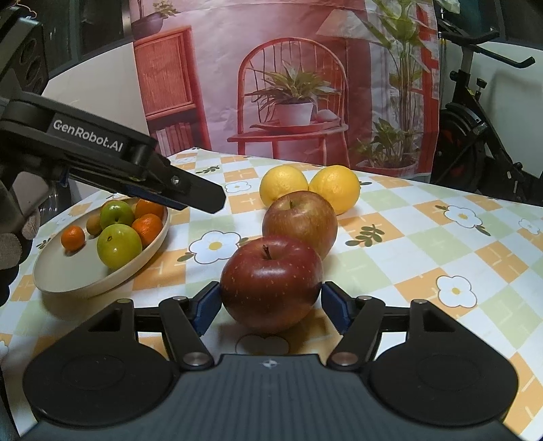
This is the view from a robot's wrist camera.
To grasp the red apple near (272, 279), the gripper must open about 49mm.
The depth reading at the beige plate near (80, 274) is 223mm.
